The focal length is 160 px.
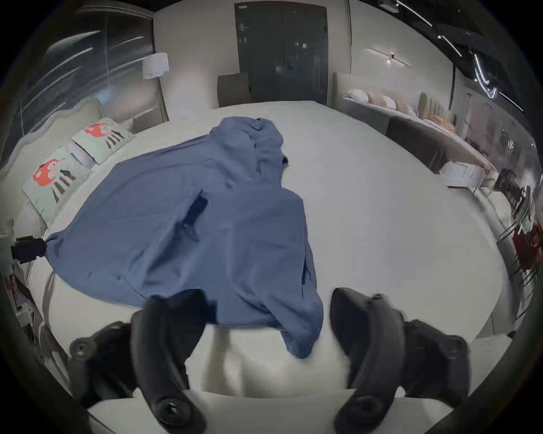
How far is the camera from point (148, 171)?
31.1 centimetres

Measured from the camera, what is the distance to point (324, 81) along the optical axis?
199.0 centimetres

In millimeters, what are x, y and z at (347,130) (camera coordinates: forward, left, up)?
(444, -251, 290)

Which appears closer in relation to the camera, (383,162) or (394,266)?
(394,266)

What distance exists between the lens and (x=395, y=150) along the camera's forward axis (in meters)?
0.351

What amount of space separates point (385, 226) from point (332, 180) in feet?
0.350

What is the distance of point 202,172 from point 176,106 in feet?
9.281

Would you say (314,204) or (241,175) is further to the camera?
(241,175)

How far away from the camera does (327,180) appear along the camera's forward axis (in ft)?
0.788

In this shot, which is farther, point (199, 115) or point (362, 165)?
point (199, 115)

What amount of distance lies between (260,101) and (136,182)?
8.870 ft

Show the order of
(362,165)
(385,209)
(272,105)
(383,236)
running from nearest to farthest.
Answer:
(383,236), (385,209), (362,165), (272,105)

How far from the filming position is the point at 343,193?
21.8 cm

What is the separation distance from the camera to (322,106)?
85.6 cm

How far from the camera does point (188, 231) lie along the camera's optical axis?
220 mm

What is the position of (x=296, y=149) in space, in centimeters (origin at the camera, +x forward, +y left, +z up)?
(32.1, -5.3, 14.6)

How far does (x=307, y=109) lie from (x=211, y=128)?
51.4cm

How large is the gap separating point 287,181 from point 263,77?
2763 millimetres

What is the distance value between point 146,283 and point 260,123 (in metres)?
0.448

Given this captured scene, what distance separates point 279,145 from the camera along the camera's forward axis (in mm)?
326

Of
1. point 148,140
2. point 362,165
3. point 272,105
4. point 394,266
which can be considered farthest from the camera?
point 272,105

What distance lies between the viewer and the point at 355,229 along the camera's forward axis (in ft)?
0.573

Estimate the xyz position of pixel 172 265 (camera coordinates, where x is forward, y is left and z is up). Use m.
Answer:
(0.186, 0.134, -0.064)
